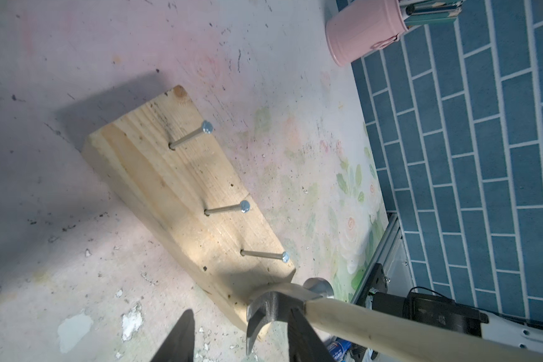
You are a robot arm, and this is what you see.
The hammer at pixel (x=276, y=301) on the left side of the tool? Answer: No.
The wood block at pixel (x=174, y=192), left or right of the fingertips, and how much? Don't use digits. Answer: Forty-seven millimetres to the left.
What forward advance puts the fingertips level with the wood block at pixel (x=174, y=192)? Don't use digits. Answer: Seventy millimetres.
